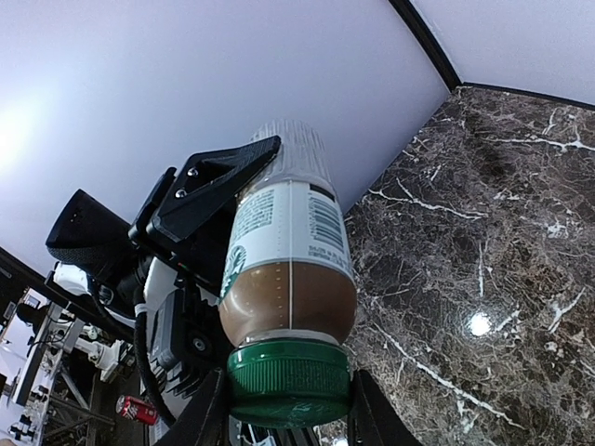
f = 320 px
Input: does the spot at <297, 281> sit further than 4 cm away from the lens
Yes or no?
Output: Yes
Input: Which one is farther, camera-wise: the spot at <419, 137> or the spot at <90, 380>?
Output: The spot at <90, 380>, it's more distant.
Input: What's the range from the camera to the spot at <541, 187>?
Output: The camera is 37.2 cm from the spot at <541, 187>.
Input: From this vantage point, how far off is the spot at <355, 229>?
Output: Estimated at 63.6 cm.
